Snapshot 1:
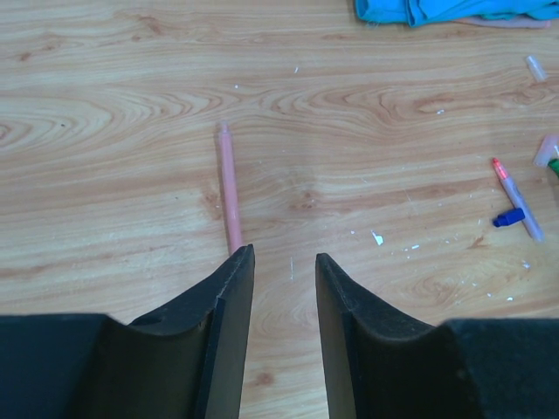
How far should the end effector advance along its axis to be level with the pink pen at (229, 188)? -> 0.139 metres.
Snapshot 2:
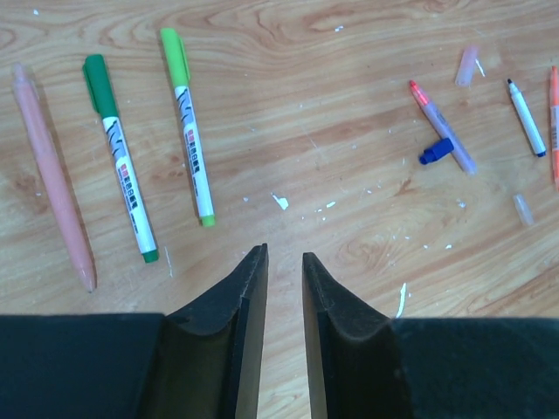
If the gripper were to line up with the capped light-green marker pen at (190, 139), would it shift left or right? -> Left.
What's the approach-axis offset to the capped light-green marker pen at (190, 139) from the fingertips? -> 0.108 metres.
